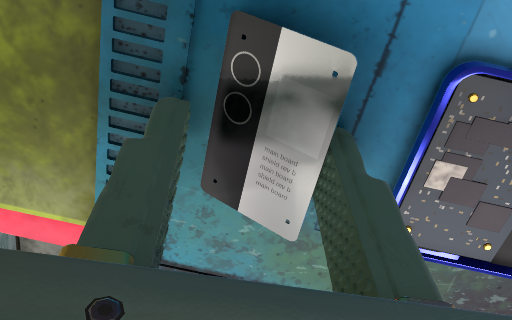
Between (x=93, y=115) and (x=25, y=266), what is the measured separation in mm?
109

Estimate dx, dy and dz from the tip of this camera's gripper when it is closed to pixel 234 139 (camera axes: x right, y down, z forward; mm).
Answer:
(-6, 0, 0)

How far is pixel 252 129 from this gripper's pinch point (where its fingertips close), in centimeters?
0.6

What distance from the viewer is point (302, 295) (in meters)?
0.066

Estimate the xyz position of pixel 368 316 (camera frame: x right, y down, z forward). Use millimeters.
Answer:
(16, 23, 66)

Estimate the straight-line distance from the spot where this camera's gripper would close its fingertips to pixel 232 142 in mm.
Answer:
7

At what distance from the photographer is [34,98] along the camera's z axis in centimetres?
16.0

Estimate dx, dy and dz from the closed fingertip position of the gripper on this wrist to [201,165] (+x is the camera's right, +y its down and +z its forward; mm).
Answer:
(-19, 9, 13)

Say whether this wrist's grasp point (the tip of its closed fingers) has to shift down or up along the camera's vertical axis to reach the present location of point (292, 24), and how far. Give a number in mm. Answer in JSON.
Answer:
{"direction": "up", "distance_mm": 34}

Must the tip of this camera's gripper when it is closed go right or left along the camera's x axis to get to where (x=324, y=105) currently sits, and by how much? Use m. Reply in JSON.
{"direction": "right", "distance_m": 0.021}

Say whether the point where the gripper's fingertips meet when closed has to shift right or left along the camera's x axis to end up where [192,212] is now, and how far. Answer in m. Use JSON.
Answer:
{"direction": "left", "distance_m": 0.023}

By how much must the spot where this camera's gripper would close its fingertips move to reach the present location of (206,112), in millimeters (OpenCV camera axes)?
(-16, -9, 2)

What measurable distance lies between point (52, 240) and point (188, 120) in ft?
0.305

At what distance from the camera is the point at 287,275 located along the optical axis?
19.0cm

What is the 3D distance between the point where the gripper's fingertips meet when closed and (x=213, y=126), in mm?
14

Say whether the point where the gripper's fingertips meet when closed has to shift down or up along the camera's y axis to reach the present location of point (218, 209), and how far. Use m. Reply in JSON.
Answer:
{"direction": "down", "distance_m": 0.026}

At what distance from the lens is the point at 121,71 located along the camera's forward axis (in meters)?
0.150

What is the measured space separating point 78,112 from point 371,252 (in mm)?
115

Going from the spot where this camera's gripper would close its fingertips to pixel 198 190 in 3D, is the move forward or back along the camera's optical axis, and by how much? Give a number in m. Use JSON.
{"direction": "forward", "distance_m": 0.019}

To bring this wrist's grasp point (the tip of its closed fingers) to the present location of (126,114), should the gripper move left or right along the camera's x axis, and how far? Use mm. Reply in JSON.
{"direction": "left", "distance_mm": 43}
